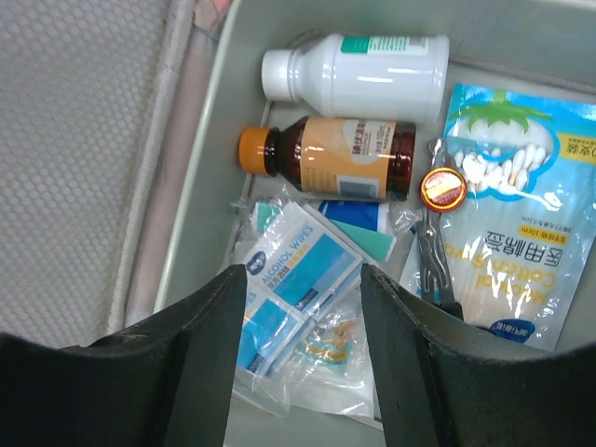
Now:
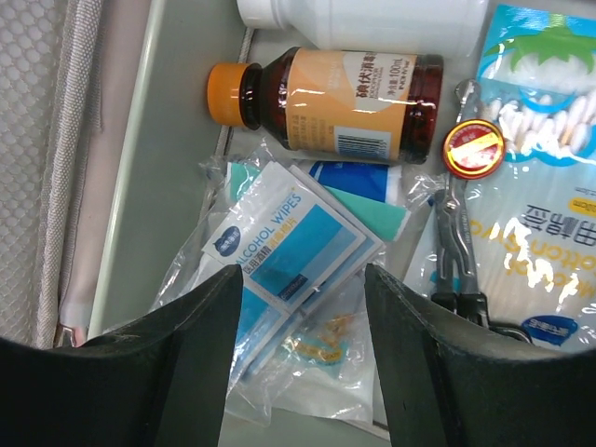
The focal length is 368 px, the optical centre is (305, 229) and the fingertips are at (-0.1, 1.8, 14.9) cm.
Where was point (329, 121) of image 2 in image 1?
[332, 171]
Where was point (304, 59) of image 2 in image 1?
[314, 125]
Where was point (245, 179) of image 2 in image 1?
[270, 215]
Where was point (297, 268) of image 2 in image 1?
[310, 284]
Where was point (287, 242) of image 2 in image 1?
[302, 263]
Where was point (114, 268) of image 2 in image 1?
[169, 285]
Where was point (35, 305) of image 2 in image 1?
[107, 314]
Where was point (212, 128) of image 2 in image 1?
[241, 175]
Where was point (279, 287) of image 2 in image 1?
[296, 299]
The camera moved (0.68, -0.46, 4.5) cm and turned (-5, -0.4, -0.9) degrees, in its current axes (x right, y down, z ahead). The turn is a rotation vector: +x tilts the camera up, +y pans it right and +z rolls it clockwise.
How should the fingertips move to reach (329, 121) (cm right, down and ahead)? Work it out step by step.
Same point in image 1: (332, 171)
Lens distortion: small
Without the rotation = (332, 171) rotated by (5, 0.4, 0.9) degrees = (336, 138)
Disparity in y = 138 - 121 = 17 px
Pixels from centre = 138 - 229 = -91 px
Depth = (focal length · move down - pixels from centre · move ahead) / disparity = (368 · (-0.46) - (-91) · 4.5) / 17 = (-169.28 - (-409.5)) / 17 = 240.22 / 17 = 14.1 cm
Right of the camera = (x - centre x) · depth / focal length = (329 - 305) · 14.1 / 368 = 0.9 cm
Down from the camera = (y - centre y) · depth / focal length = (121 - 229) · 14.1 / 368 = -4.1 cm
From the fingertips = (right, down, depth) - fingertips = (0.9, -4.1, 14.1) - (-0.1, 1.8, 14.9) = (1.0, -5.9, -0.8) cm
Between the fingers? no
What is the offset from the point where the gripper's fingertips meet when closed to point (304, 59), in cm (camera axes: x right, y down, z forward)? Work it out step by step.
Same point in image 1: (314, 125)
Lens distortion: small
Without the rotation = (314, 125) rotated by (5, 0.4, 0.9) degrees = (319, 90)
Disparity in y = 90 - 59 = 31 px
Pixels from centre = 90 - 229 = -139 px
Depth = (focal length · move down - pixels from centre · move ahead) / disparity = (368 · (-0.46) - (-139) · 4.5) / 31 = (-169.28 - (-625.5)) / 31 = 456.22 / 31 = 14.7 cm
Right of the camera = (x - centre x) · depth / focal length = (304 - 305) · 14.7 / 368 = 0.0 cm
Down from the camera = (y - centre y) · depth / focal length = (59 - 229) · 14.7 / 368 = -6.8 cm
From the fingertips = (right, down, depth) - fingertips = (0.0, -6.8, 14.7) - (-0.1, 1.8, 14.9) = (0.1, -8.6, -0.2) cm
Between the fingers? no
